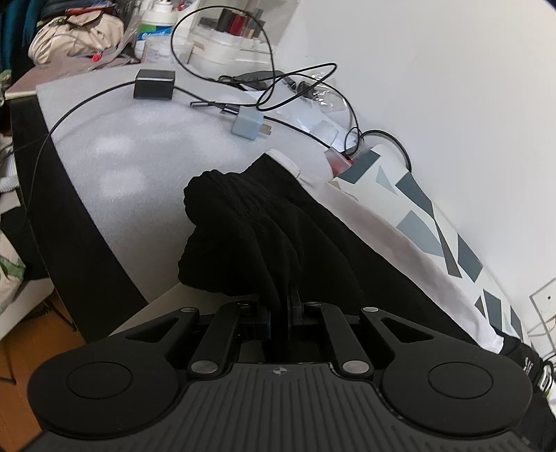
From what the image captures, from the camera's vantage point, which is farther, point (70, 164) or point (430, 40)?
point (430, 40)

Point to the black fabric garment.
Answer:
(263,229)

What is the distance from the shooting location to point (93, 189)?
193mm

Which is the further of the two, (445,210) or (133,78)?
(445,210)

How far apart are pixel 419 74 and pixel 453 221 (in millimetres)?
328

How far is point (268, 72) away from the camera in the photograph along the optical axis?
534 mm

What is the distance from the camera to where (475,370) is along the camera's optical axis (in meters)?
0.047

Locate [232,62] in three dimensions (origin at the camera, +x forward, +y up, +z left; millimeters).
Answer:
(484, 374, 115)

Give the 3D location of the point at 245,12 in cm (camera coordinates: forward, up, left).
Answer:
(41.8, 47.9, 8.5)

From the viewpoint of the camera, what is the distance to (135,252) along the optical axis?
18.4cm

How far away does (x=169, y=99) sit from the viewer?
0.318 meters

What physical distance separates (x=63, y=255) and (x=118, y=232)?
5.5 cm

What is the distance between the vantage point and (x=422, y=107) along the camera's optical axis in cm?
43.3

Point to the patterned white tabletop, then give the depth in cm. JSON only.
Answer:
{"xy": [417, 216], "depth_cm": 40.1}

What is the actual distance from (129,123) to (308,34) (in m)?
0.470

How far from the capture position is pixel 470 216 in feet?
1.516

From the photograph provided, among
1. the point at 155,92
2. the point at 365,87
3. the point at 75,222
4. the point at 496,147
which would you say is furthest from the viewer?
the point at 365,87

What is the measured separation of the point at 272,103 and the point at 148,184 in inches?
12.05

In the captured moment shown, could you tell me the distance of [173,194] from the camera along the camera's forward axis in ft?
0.756
